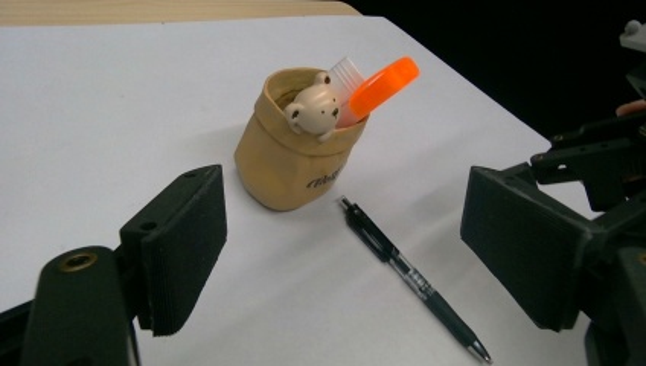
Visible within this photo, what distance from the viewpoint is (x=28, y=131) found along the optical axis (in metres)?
0.221

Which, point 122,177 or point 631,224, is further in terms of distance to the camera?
point 122,177

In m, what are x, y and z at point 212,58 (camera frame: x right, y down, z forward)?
(-0.114, -0.129, 0.342)

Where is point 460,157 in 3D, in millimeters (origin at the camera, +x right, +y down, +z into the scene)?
(156, -29, 373)

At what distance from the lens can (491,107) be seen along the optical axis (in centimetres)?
48.8

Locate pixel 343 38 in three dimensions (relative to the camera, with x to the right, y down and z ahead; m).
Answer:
(0.029, -0.207, 0.473)

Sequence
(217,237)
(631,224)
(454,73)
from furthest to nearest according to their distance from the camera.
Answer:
1. (454,73)
2. (631,224)
3. (217,237)

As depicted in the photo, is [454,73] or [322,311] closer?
[322,311]

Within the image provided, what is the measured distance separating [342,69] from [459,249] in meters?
0.177

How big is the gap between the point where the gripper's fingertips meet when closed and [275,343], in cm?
11.6

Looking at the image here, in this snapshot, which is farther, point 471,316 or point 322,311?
point 471,316

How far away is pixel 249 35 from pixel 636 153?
1.228 ft

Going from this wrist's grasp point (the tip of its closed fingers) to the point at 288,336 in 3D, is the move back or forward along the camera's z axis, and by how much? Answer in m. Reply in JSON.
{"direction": "forward", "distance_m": 0.077}

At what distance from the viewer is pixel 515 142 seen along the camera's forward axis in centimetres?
44.2

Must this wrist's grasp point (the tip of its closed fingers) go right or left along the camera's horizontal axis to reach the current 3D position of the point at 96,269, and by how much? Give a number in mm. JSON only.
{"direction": "left", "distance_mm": 53}

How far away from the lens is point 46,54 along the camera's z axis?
27.2cm

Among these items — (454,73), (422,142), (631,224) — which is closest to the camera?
(631,224)

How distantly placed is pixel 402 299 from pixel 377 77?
0.150m

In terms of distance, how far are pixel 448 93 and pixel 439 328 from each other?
34.8 cm

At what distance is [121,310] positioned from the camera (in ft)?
0.179

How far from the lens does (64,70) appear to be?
0.266 m

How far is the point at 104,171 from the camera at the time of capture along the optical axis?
22.0 cm

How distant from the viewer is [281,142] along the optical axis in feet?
0.666

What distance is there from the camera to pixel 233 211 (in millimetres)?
233

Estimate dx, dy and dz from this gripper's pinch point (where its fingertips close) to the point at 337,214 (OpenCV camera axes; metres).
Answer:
(0.002, 0.017, 0.148)

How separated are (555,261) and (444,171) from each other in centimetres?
28.3

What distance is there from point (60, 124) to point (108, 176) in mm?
59
